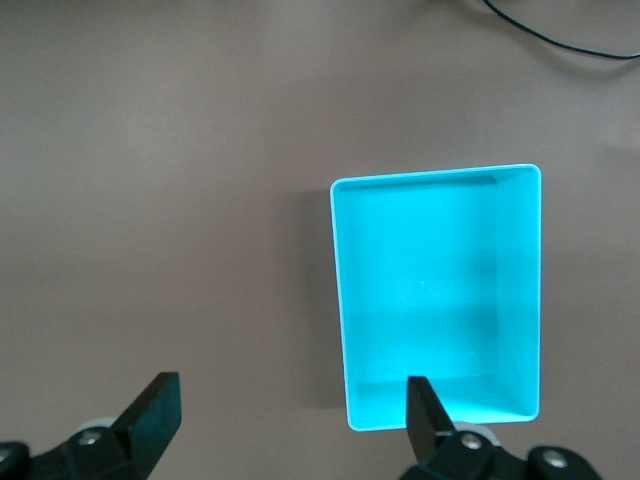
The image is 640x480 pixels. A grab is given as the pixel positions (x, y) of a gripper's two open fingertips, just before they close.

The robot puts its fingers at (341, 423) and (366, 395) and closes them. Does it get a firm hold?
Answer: Yes

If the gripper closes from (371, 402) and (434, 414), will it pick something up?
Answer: No

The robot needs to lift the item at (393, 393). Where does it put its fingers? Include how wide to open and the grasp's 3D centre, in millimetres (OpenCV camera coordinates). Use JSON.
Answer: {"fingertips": [[340, 400], [404, 412]], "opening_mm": 89, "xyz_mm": [68, 225, 526]}

